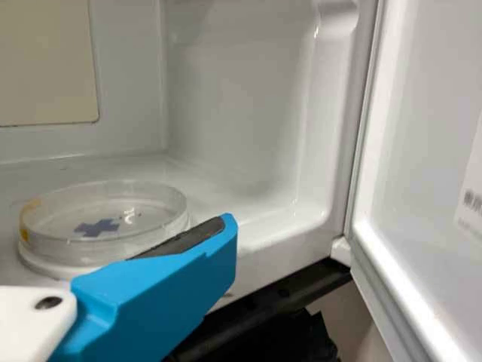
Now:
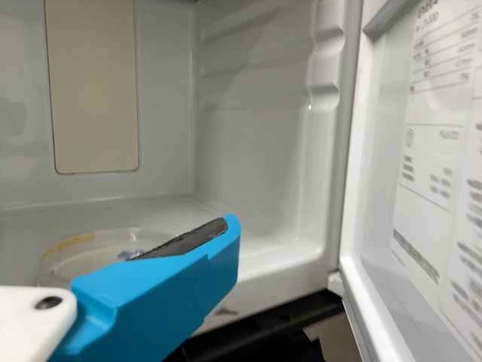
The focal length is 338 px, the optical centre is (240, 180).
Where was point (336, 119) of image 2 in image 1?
[352, 48]
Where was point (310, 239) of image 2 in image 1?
[312, 200]
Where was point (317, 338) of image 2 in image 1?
[318, 312]
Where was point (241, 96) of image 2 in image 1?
[223, 26]
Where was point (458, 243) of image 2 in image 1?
out of view
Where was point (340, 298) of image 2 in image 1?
[347, 268]
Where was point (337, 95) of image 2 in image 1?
[355, 14]
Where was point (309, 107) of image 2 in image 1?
[316, 32]
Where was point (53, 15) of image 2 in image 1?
out of view
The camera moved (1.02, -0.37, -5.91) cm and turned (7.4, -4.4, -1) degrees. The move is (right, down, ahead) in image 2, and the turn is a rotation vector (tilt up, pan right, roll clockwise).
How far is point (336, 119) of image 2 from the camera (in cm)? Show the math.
Same point in image 1: (352, 48)
Lens distortion: small
Without the rotation = (352, 48) rotated by (-7.4, 4.4, 1) degrees = (378, 95)
Disparity in x = 378 − 336 = 42 px
Pixels from centre = 378 − 240 = 138 px
Depth = (focal length × move right − pixels from centre × move ahead) ÷ disparity = (338 × 1.02 − 138 × (-5.91)) ÷ 42 = (344.76 − (-815.58)) ÷ 42 = 1160.34 ÷ 42 = 27.6 cm
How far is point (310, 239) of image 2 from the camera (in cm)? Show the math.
Same point in image 1: (312, 200)
Lens distortion: small
Without the rotation = (312, 200) rotated by (-7.4, 4.4, 1) degrees = (340, 247)
Disparity in x = 340 − 310 = 30 px
Pixels from centre = 340 − 240 = 100 px
Depth = (focal length × move right − pixels from centre × move ahead) ÷ disparity = (338 × 1.02 − 100 × (-5.91)) ÷ 30 = (344.76 − (-591)) ÷ 30 = 935.76 ÷ 30 = 31.2 cm
